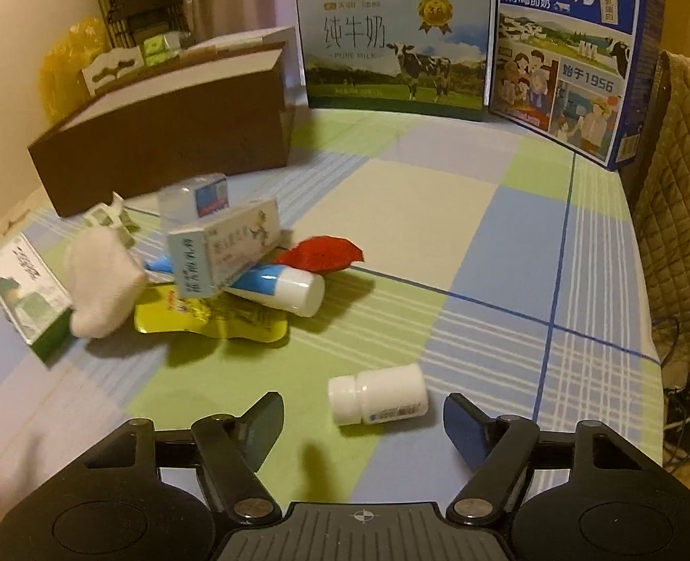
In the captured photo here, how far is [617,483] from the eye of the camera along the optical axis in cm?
5.0

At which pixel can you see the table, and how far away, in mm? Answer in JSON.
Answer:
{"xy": [464, 225], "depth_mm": 308}

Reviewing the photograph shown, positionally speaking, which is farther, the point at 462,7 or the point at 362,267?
the point at 462,7

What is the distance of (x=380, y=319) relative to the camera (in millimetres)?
240

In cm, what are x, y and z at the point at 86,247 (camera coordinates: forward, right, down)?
(22.0, -18.5, -2.7)

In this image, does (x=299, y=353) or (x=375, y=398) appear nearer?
(x=375, y=398)

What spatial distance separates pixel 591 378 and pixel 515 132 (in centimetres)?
39.4

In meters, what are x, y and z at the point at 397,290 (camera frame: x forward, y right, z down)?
(0.258, 0.037, 0.007)

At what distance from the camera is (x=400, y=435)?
0.593ft

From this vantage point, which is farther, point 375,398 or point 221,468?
point 375,398

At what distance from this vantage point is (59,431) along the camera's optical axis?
0.19 metres

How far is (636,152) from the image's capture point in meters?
0.39

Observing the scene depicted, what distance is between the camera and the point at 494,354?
0.21 m

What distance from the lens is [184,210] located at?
0.25m

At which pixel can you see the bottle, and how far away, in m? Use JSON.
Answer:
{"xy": [379, 395], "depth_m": 0.174}

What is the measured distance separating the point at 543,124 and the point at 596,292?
321 millimetres

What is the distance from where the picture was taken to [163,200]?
0.25 metres

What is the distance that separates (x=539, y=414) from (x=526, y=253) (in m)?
0.14

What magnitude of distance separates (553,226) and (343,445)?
0.26 metres
